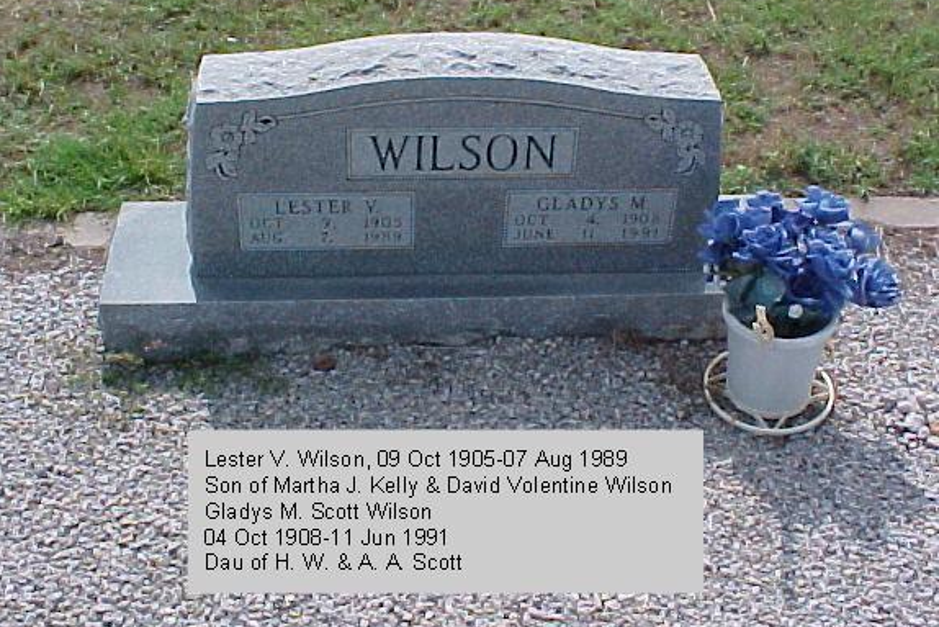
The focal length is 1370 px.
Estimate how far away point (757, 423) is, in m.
3.826
